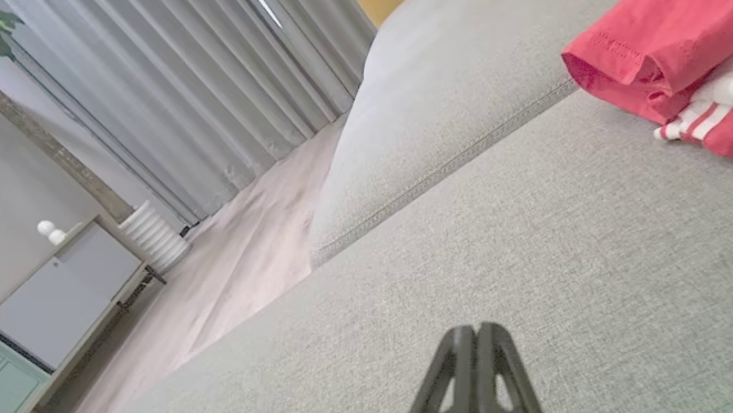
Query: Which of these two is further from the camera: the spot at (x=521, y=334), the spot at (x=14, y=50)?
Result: Of the spot at (x=521, y=334) and the spot at (x=14, y=50), the one farther from the camera is the spot at (x=14, y=50).
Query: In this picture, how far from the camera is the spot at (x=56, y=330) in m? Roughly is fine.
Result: The distance between the lens and the spot at (x=56, y=330) is 2.5 meters.
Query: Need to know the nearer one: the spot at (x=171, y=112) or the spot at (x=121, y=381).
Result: Of the spot at (x=171, y=112) and the spot at (x=121, y=381), the lower depth value goes to the spot at (x=121, y=381).
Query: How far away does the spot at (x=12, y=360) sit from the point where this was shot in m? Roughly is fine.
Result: The depth of the spot at (x=12, y=360) is 2.3 meters.
